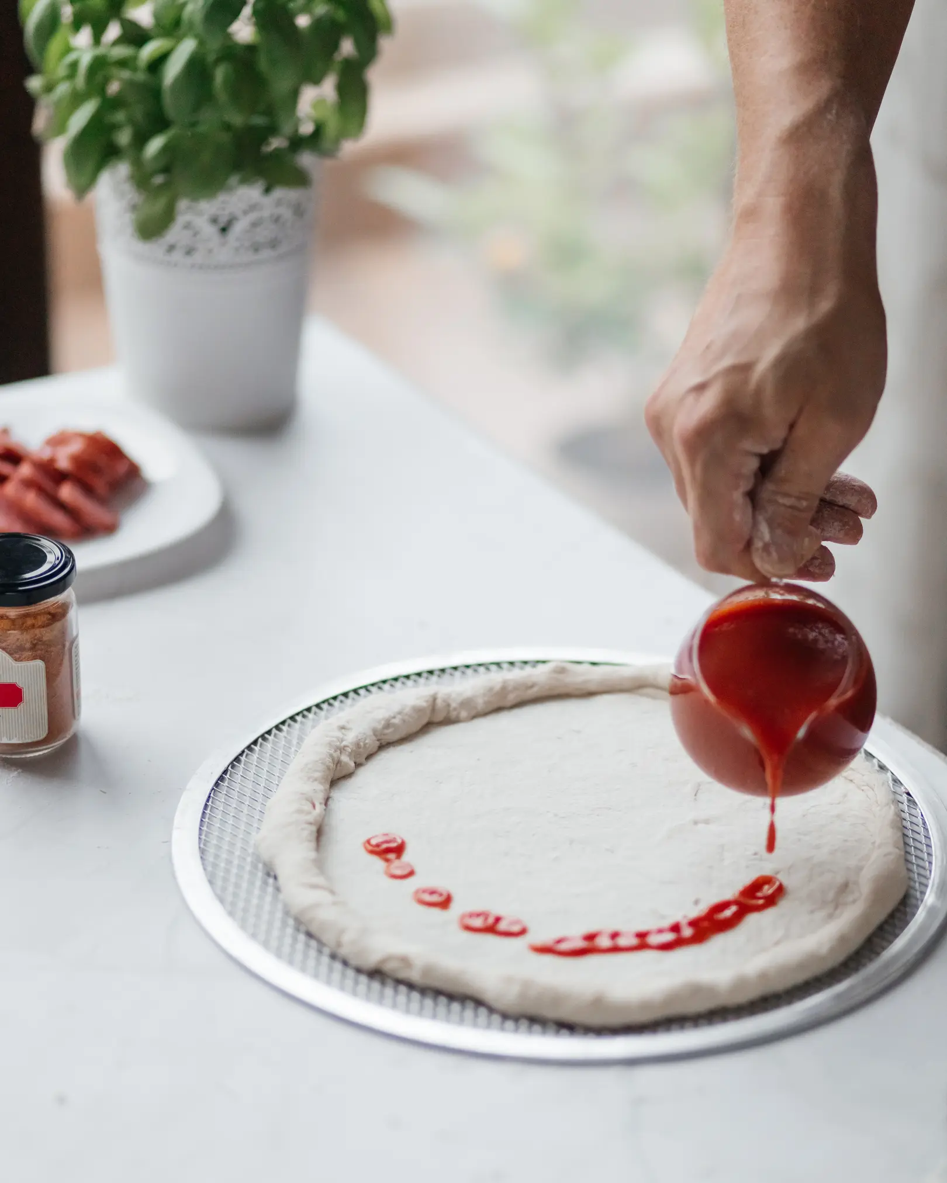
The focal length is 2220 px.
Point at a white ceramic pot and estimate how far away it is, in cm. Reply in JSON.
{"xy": [210, 301], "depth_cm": 129.3}
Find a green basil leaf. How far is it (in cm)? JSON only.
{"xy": [85, 146], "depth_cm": 121.7}
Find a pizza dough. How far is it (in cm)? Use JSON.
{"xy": [571, 847], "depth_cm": 93.1}
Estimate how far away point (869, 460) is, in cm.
118.9
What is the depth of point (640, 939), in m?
0.88
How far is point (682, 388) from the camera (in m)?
0.89
